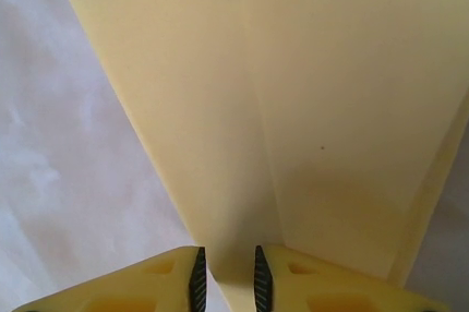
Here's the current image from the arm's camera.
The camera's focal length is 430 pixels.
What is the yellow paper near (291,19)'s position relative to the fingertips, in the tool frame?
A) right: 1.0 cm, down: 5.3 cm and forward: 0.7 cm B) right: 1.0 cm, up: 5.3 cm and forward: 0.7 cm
B

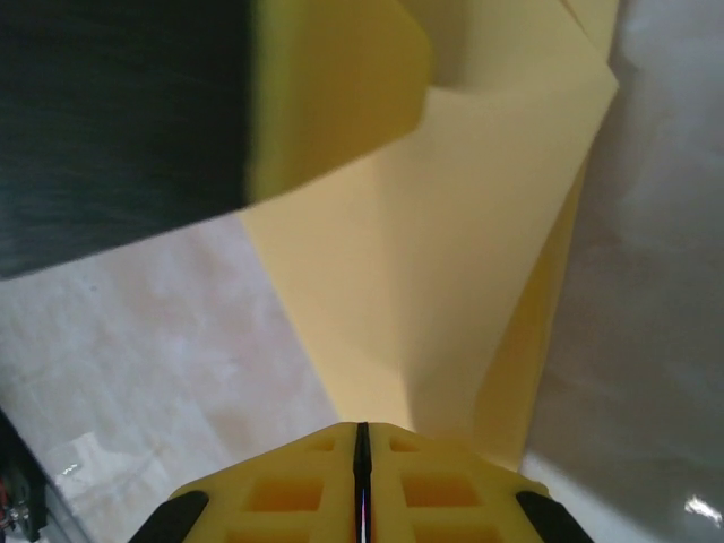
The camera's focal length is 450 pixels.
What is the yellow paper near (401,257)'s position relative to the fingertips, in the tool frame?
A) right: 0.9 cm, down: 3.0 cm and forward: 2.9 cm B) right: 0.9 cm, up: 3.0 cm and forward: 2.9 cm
B

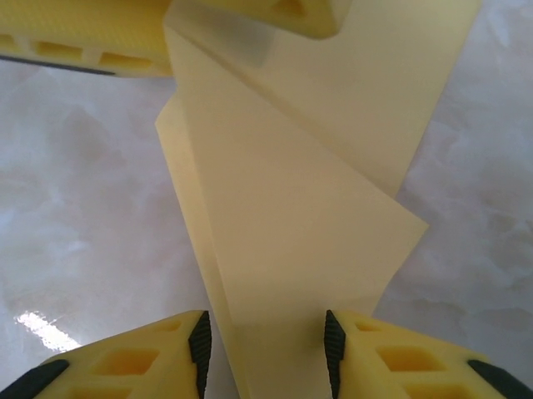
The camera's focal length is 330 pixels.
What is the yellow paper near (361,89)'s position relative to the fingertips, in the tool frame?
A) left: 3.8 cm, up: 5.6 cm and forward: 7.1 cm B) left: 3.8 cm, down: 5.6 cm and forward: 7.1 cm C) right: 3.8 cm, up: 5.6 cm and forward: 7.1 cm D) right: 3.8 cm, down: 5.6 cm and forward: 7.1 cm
C

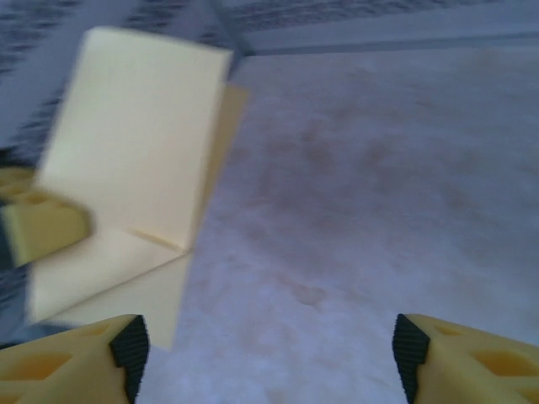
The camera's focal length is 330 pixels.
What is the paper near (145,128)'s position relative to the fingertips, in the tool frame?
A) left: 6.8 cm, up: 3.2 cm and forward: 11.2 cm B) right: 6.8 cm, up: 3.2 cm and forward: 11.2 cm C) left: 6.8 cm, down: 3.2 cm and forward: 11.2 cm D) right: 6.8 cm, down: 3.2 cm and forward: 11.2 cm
A

